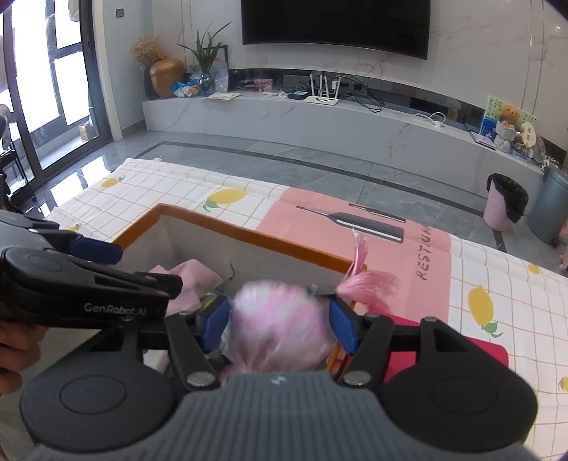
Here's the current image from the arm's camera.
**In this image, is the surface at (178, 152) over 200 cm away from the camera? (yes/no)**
no

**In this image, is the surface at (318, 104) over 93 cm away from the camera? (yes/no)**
yes

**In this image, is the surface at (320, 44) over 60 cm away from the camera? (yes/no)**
yes

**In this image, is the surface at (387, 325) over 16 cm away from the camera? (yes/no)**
no

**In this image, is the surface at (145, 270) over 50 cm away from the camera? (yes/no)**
no

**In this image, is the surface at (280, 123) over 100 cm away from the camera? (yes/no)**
yes

